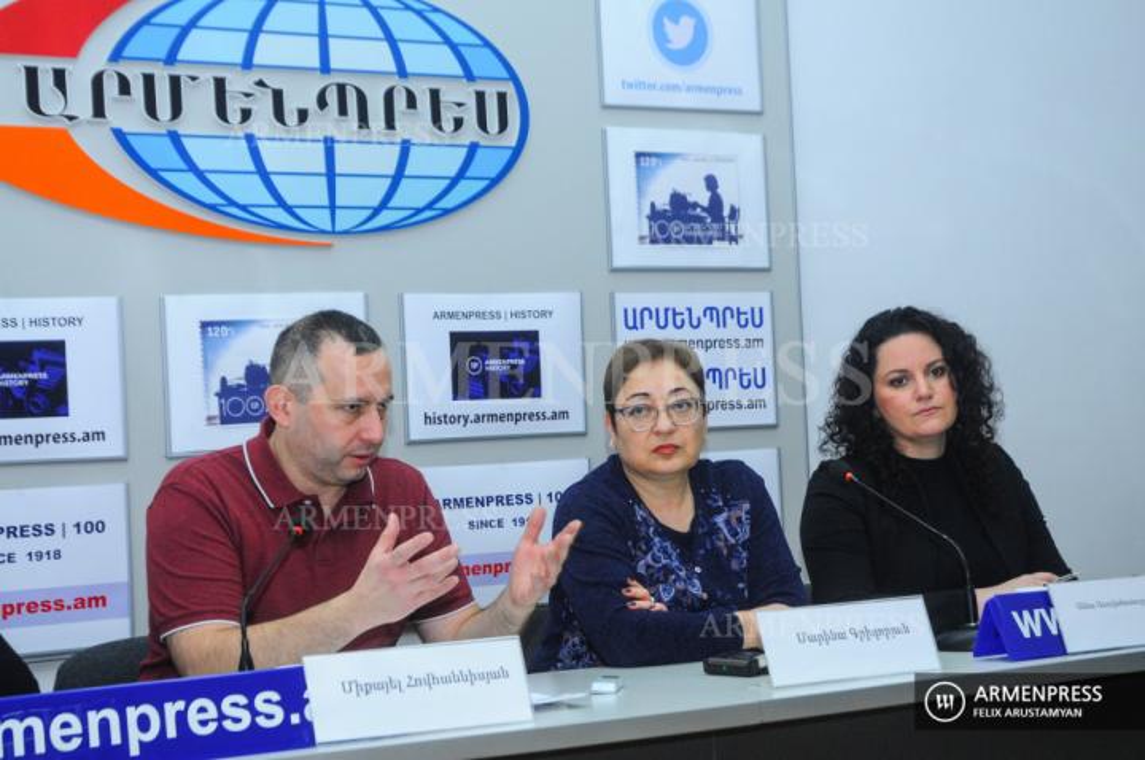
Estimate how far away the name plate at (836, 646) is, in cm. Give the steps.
Opposite edges: (763, 650), (933, 633)
Real size parallel to the image plane ~ 25.2 cm
Size in pixels = sqrt((933 - 763)**2 + (650 - 633)**2) = 171 px
Focal length ~ 1150 px
Depth = focal length * real size / size in pixels = 1150 * 25.2 / 171 = 169.5 cm
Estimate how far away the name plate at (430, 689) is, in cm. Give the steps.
Opposite edges: (306, 705), (528, 682)
Real size parallel to the image plane ~ 27.8 cm
Size in pixels = sqrt((528 - 306)**2 + (705 - 682)**2) = 223 px
Depth = focal length * real size / size in pixels = 1150 * 27.8 / 223 = 143.4 cm
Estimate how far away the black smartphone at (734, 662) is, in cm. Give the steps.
Opposite edges: (702, 663), (767, 664)
Real size parallel to the image plane ~ 9.9 cm
Size in pixels = sqrt((767 - 702)**2 + (664 - 663)**2) = 65 px
Depth = focal length * real size / size in pixels = 1150 * 9.9 / 65 = 175.2 cm
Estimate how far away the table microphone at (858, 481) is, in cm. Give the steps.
Opposite edges: (847, 462), (962, 649)
Real size parallel to the image plane ~ 41.9 cm
Size in pixels = sqrt((962 - 847)**2 + (649 - 462)**2) = 220 px
Depth = focal length * real size / size in pixels = 1150 * 41.9 / 220 = 219.0 cm
